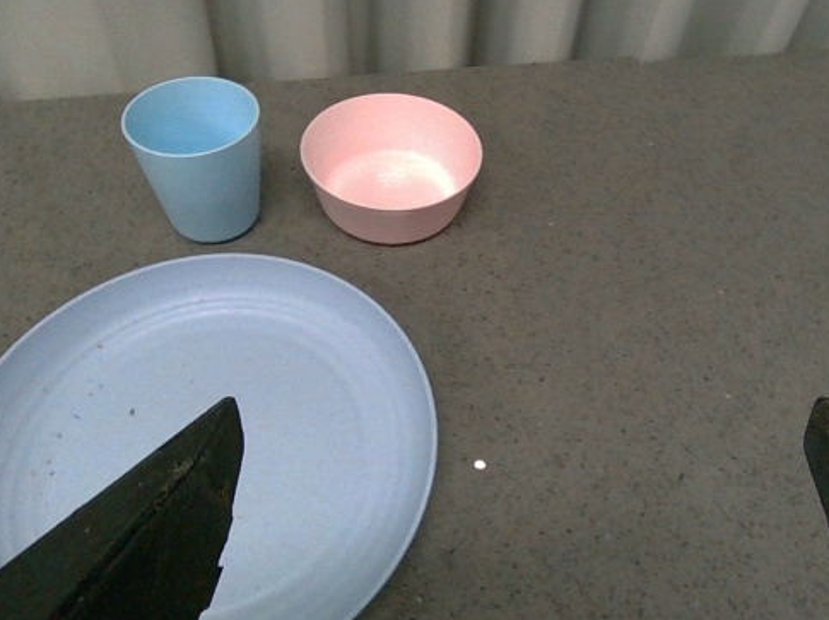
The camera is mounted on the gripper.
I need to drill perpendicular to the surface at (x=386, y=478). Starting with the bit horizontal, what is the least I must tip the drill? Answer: Roughly 67 degrees
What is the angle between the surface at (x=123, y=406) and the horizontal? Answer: Roughly 3 degrees
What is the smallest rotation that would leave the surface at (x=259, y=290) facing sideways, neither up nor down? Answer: Roughly 46 degrees
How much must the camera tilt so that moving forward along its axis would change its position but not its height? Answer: Roughly 51 degrees
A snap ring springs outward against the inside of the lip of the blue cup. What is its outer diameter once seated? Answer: Roughly 7 centimetres
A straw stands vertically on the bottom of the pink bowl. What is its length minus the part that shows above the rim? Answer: Roughly 4 centimetres
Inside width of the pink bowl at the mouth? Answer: Roughly 12 centimetres
